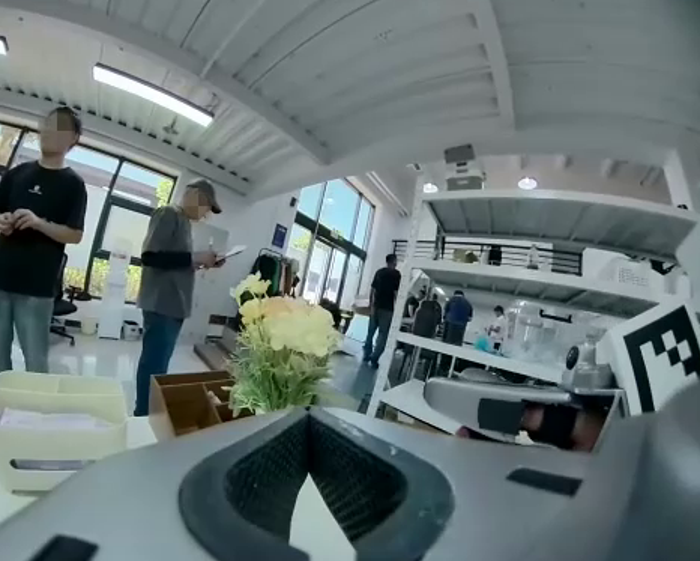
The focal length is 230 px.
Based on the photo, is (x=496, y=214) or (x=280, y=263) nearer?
(x=496, y=214)

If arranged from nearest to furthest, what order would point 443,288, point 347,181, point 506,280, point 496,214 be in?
point 506,280, point 496,214, point 443,288, point 347,181

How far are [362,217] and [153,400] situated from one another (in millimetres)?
7390

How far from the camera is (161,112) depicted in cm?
178.7

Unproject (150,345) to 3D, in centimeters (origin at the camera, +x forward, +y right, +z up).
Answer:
(89.0, -105.4, -34.0)

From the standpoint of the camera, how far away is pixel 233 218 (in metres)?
3.478

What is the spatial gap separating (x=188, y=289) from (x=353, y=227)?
242.12 inches

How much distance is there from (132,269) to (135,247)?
1.159 feet

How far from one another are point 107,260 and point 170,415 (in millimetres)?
3610

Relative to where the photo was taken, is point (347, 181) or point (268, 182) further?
point (347, 181)

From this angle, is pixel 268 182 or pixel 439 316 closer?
pixel 439 316

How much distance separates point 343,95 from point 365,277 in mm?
5811

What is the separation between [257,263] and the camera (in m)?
3.715

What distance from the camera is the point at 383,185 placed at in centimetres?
666.0

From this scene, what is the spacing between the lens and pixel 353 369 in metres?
2.840

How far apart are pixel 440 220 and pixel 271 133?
2.150 meters

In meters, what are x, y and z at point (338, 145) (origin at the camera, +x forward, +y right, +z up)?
(2.467, -0.083, 1.576)

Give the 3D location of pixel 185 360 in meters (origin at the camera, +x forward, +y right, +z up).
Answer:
(2.121, -1.916, -0.940)

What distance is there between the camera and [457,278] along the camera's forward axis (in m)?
1.417

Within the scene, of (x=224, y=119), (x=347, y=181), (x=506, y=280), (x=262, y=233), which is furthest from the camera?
(x=347, y=181)

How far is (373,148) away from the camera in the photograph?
90.21 inches

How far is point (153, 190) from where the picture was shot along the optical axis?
2.577 meters

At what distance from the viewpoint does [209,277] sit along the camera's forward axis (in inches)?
112.25
